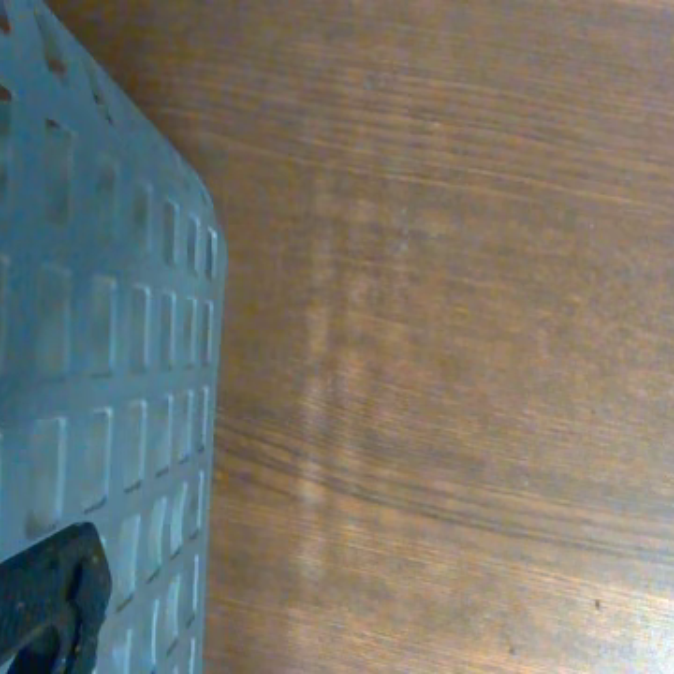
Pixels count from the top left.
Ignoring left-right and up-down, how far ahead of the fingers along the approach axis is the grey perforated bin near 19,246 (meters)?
~0.055 m

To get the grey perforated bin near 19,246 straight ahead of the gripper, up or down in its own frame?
up

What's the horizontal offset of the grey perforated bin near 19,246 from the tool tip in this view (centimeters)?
left by 8.4 cm

